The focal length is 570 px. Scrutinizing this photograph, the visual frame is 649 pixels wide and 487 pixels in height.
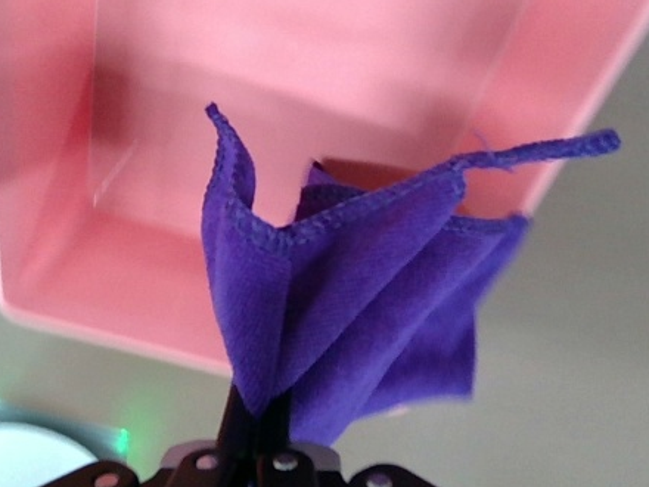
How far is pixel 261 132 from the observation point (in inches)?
13.58

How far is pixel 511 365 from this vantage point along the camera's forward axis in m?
0.47

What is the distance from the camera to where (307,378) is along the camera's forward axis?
0.17 metres

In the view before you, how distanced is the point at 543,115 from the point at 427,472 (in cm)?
42.2

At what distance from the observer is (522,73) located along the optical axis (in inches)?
11.17

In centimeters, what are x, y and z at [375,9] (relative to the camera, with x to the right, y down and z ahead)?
(2.7, -12.3, 29.6)

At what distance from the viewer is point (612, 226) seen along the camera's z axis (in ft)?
1.24

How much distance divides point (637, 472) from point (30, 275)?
0.55 meters

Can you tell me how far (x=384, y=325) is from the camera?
19.1 centimetres

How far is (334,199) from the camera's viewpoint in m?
0.24

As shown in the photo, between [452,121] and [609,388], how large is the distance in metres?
0.28

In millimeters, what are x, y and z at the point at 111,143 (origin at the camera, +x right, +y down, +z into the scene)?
(-137, -64, 357)

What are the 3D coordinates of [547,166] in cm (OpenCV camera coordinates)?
(9.7, -3.4, 25.1)

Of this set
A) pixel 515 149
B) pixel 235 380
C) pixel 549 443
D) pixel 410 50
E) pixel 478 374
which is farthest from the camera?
pixel 549 443

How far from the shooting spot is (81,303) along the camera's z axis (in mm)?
335

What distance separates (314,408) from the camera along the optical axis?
0.564 feet

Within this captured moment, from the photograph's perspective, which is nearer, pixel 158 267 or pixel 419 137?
pixel 419 137

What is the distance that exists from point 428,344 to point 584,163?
16.8 cm

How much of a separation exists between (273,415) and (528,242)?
291mm

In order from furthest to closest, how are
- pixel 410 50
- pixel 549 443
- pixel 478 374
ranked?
1. pixel 549 443
2. pixel 478 374
3. pixel 410 50

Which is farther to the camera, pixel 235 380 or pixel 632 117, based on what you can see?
pixel 632 117

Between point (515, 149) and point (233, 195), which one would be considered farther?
point (515, 149)

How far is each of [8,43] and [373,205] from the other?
176 mm
